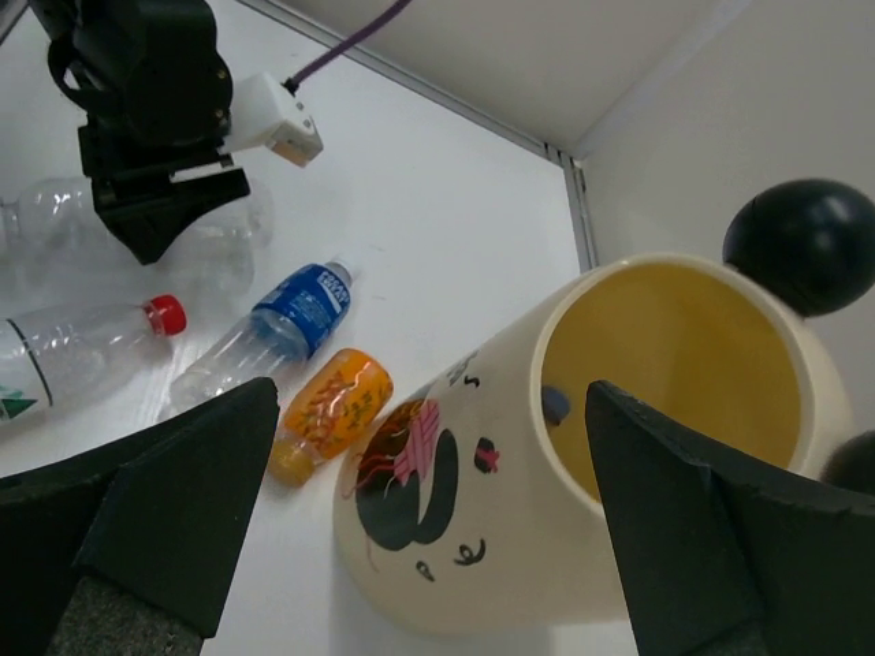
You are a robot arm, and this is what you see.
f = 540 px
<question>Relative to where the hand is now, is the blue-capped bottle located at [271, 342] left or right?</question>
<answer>The answer is left.</answer>
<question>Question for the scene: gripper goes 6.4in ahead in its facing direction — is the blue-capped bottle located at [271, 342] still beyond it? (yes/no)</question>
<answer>yes</answer>
